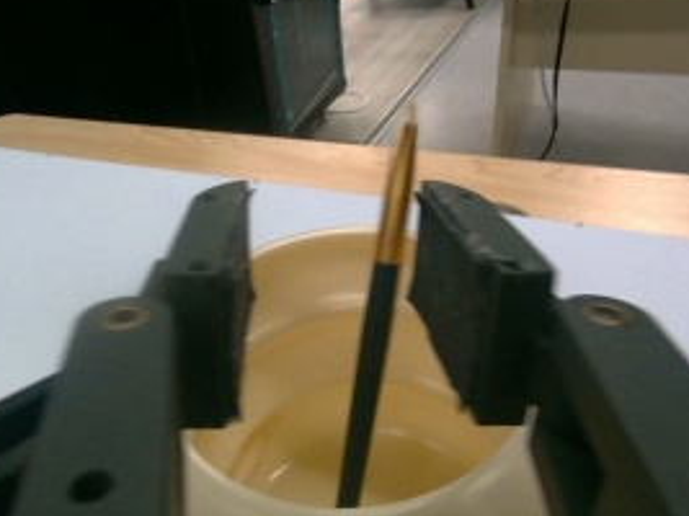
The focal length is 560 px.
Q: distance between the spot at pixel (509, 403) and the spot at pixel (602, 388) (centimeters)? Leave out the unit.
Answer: 2.6
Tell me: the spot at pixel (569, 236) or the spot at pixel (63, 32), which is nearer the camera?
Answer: spot at pixel (569, 236)
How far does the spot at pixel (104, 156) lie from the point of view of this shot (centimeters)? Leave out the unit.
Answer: 47.9
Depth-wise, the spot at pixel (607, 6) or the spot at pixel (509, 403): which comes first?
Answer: spot at pixel (509, 403)
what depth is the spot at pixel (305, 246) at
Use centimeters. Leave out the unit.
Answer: 15.4
